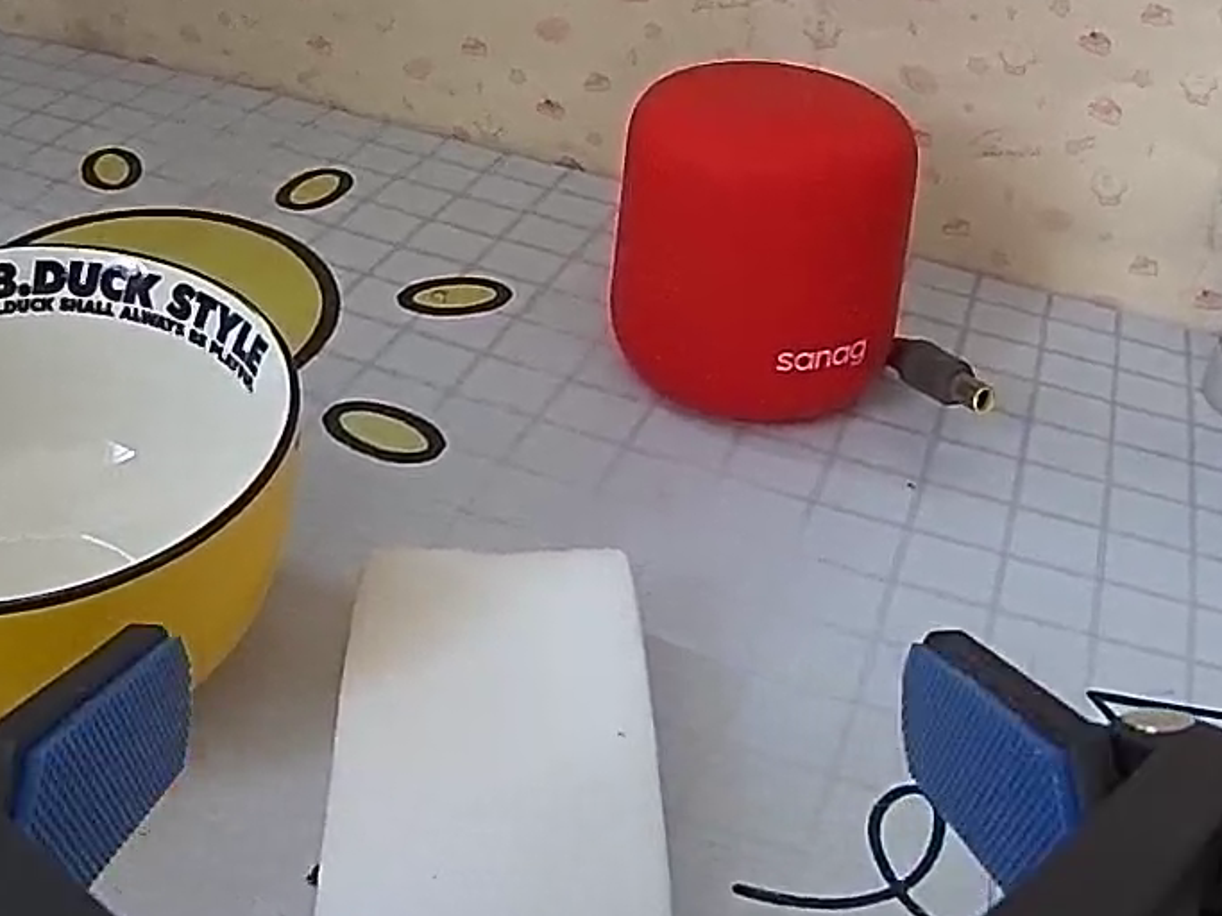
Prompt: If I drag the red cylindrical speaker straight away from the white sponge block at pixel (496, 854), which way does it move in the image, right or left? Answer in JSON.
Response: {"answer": "right"}

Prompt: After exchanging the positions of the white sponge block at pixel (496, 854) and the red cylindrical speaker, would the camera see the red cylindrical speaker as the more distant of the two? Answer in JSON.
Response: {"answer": "no"}

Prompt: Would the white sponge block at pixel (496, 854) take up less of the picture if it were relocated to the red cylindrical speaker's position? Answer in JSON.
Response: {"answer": "yes"}

